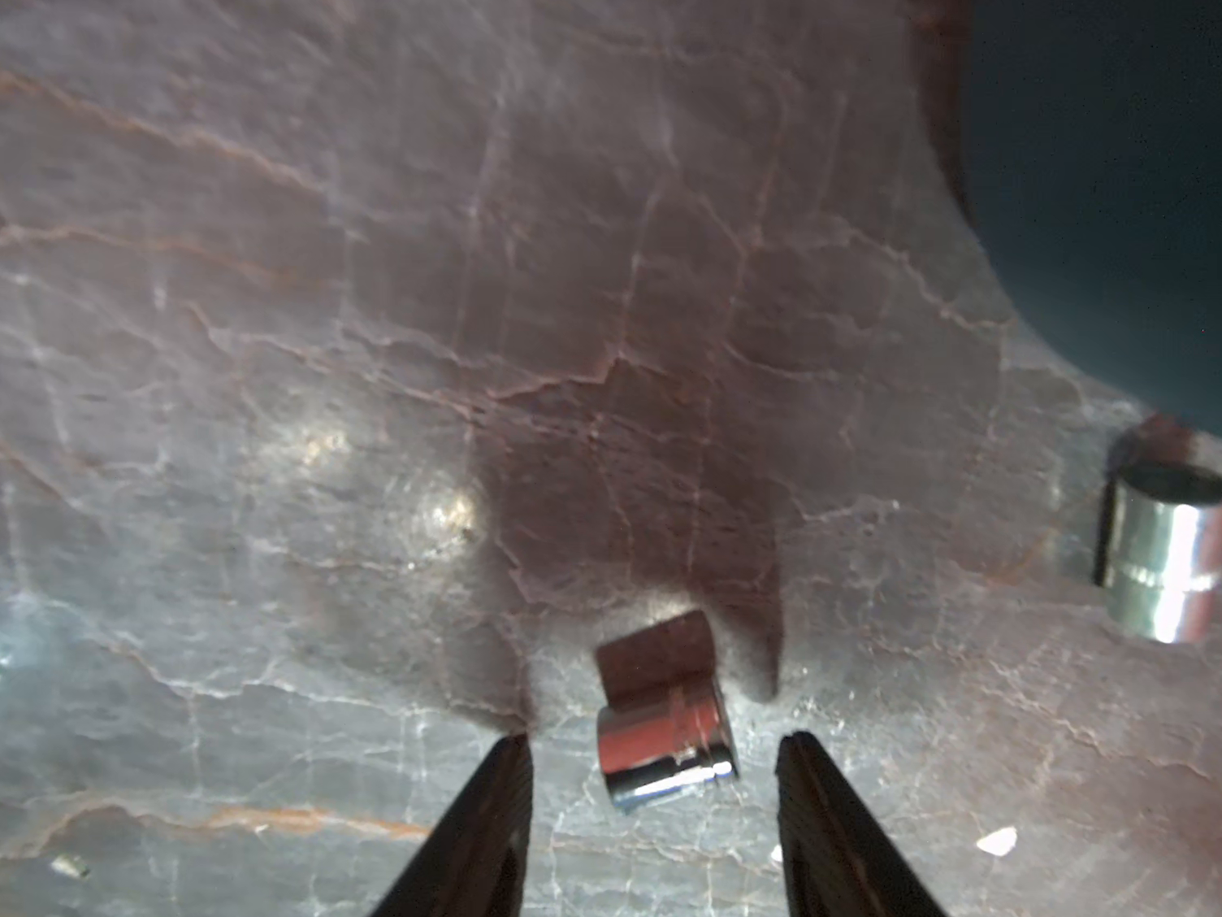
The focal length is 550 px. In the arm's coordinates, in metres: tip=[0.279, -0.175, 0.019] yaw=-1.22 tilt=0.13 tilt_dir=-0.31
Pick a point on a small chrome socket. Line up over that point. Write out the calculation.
Small chrome socket: pixel (665, 732)
Going straight down, the gripper lands at: (654, 761)
Gap right in the picture ≈ 0.002 m
Gap up in the picture ≈ 0.008 m
Picture right, in the arm's axes = (cos(yaw), sin(yaw)) = (cos(-1.22), sin(-1.22)) = (0.344, -0.939)
Picture up, in the arm's axes = (-sin(yaw), cos(yaw)) = (0.939, 0.344)
Move = gap right × picture right + gap up × picture up = 0.002 × (0.344, -0.939) + 0.008 × (0.939, 0.344) = (0.008, 0.001) m
New position = tip + move = (0.279, -0.175) + (0.008, 0.001) = (0.287, -0.174) m
Length of the move = √(0.008² + 0.001²) = 0.008 m
Lined up before moving (within 0.02 m)? 0.008 < 0.02, so yes
